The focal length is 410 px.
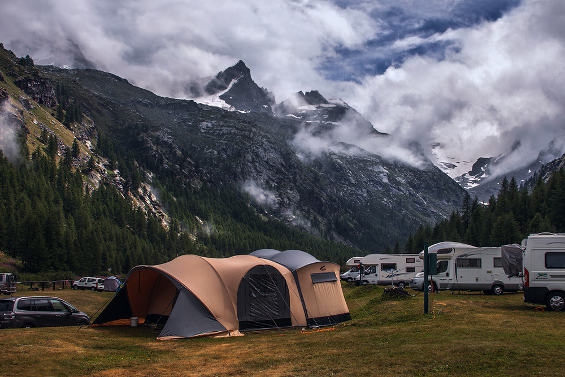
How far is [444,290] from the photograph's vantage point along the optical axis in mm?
34656

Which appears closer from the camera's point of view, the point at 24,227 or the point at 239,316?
the point at 239,316

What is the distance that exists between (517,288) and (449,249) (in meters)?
6.09

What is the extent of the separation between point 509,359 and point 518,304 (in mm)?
14847

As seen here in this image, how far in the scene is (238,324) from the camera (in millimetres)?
20406

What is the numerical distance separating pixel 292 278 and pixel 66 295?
26.5 metres

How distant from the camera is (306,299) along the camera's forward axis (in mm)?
22922

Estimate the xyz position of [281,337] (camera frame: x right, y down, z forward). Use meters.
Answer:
(-0.04, 6.83, 18.81)

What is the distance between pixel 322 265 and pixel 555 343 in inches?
522

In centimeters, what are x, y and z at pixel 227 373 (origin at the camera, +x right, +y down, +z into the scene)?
(-158, 537, 1186)

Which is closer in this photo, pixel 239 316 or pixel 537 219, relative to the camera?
pixel 239 316

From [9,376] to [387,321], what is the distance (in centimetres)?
1516

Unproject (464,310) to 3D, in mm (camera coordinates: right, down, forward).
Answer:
(9488, 6345, 21375)

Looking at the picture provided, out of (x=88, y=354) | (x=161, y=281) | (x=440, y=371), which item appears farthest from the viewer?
(x=161, y=281)

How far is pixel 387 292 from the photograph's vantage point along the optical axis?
28.7 metres

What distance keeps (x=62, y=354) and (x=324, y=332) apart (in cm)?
1094

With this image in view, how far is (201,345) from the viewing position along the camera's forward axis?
16797 millimetres

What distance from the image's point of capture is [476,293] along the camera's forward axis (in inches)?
1326

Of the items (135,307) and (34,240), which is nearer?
(135,307)

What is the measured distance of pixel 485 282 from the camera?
3170 centimetres

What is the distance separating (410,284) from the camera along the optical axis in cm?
3781

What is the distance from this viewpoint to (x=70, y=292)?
4259 cm

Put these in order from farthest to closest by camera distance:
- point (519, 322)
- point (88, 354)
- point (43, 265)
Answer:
1. point (43, 265)
2. point (519, 322)
3. point (88, 354)
